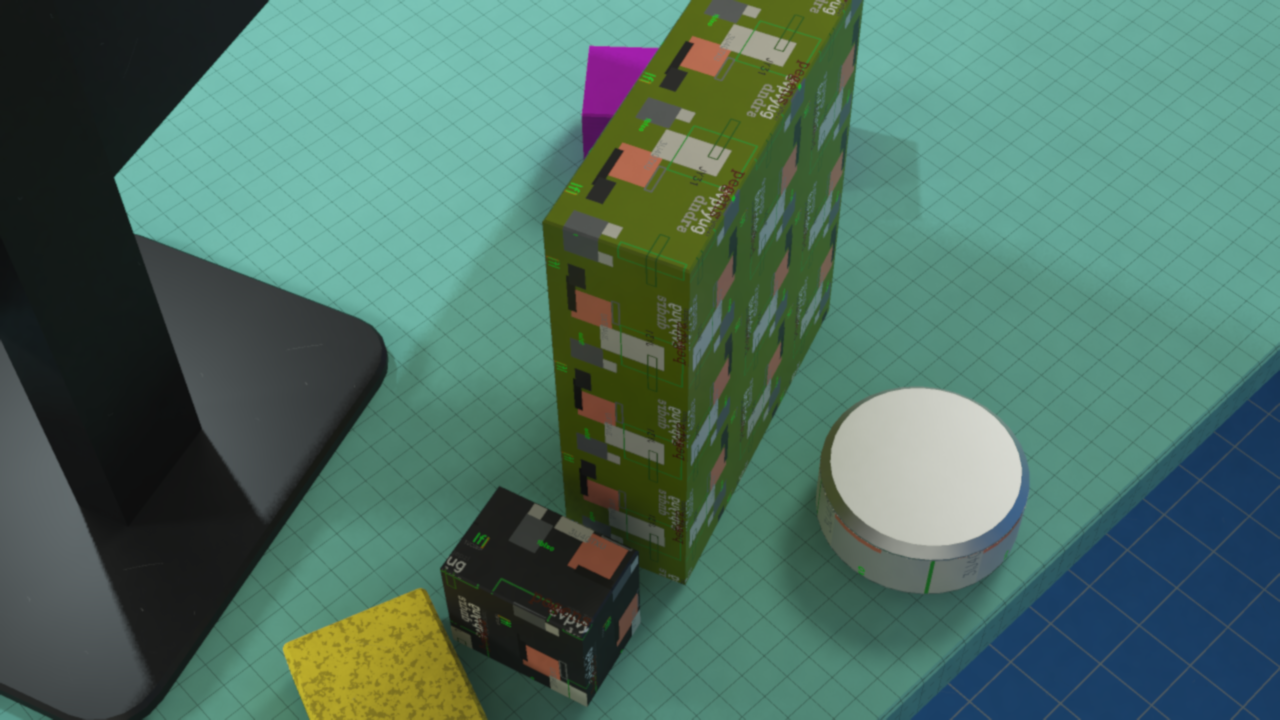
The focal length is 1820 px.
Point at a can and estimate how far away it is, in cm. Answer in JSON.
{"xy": [921, 489], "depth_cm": 73.2}
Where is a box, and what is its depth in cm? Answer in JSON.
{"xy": [697, 266], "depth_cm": 59.4}
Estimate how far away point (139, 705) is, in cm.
70.6
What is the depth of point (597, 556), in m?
0.690
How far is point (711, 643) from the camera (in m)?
0.730
